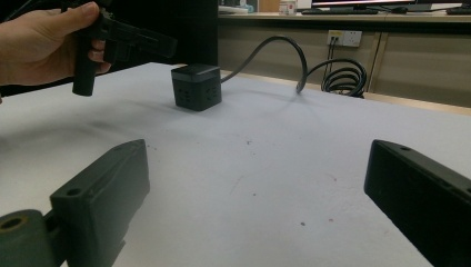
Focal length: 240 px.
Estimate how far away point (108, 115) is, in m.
0.365
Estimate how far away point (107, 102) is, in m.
0.409
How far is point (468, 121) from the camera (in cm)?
31.3
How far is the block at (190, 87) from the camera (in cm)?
37.0
